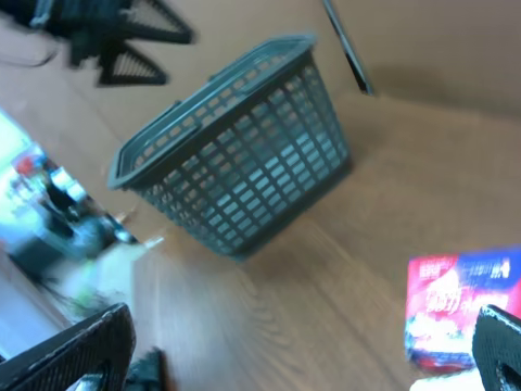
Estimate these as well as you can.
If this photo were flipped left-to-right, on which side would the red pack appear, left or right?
left
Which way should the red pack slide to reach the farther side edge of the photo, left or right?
left
